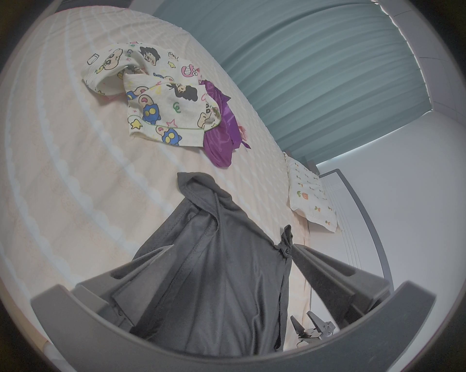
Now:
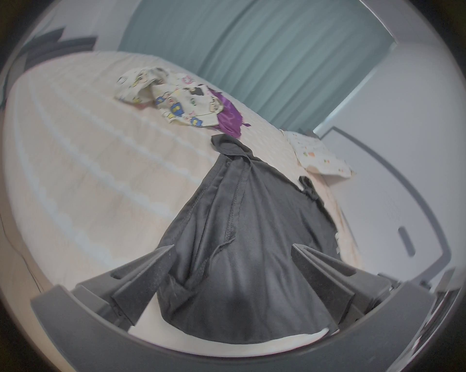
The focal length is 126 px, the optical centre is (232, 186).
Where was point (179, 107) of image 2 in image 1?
[155, 110]
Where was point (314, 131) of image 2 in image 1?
[318, 165]
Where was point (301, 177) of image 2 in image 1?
[282, 228]
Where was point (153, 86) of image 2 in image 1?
[126, 75]
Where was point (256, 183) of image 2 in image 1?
[216, 251]
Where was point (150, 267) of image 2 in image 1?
on the gripper
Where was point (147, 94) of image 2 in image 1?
[118, 83]
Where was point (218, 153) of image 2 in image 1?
[182, 197]
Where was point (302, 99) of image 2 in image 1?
[318, 130]
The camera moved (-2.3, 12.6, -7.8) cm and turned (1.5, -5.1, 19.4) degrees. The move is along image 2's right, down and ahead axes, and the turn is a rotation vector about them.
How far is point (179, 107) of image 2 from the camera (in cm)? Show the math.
Same point in image 1: (155, 110)
Lens distortion: too large to triangulate
Estimated depth ≈ 28.3 cm
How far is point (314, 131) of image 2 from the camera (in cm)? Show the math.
Same point in image 1: (318, 165)
Lens distortion: too large to triangulate
Estimated depth ≈ 135.5 cm
